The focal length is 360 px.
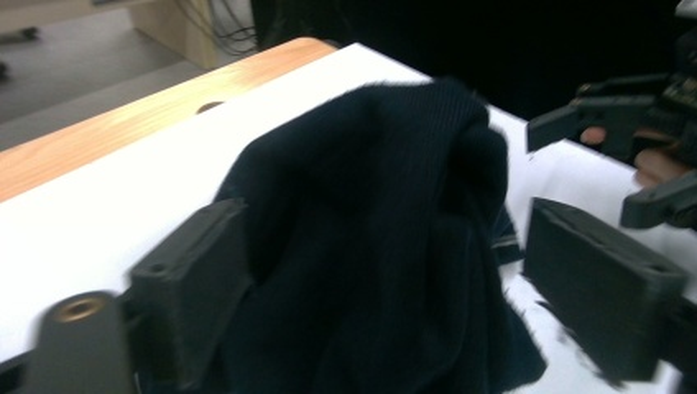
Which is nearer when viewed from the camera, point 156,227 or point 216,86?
point 156,227

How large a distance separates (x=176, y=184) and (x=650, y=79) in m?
0.383

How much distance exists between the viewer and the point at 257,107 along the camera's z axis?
16.31 inches

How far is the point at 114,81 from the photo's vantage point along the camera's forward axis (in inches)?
57.75

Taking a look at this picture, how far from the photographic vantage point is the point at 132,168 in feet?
1.079

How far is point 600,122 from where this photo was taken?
261 millimetres

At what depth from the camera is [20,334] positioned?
0.223 metres

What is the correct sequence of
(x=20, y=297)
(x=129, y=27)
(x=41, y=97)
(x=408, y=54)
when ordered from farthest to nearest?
(x=129, y=27), (x=41, y=97), (x=408, y=54), (x=20, y=297)

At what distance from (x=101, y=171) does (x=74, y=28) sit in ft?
6.410

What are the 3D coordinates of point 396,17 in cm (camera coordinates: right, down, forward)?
(14.0, -52.9, 104.4)

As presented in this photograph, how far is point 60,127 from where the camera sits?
1.244 meters

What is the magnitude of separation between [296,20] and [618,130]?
1.340 meters

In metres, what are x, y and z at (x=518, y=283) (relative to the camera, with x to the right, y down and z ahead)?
(0.137, 0.070, 0.288)

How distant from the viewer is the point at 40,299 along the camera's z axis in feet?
0.783

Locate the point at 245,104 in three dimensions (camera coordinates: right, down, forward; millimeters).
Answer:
(-121, -109, 417)

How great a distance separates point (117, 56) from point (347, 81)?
160.6 cm

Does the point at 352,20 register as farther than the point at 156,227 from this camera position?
Yes

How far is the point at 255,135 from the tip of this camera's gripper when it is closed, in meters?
0.297

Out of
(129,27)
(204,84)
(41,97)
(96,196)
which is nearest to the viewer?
(96,196)

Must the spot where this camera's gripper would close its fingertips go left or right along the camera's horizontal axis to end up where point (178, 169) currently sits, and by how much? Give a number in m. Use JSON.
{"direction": "left", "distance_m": 0.170}

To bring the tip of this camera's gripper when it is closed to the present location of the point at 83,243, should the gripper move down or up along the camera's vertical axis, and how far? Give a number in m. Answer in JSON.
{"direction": "down", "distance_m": 0.028}

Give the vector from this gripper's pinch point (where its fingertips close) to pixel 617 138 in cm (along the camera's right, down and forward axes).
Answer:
(19.0, -5.1, 14.9)

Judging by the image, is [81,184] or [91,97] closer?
[81,184]

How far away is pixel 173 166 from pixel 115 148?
0.289 ft

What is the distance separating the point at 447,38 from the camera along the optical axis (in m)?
0.994

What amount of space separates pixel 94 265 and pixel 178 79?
1.494 meters

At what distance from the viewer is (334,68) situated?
0.499 meters
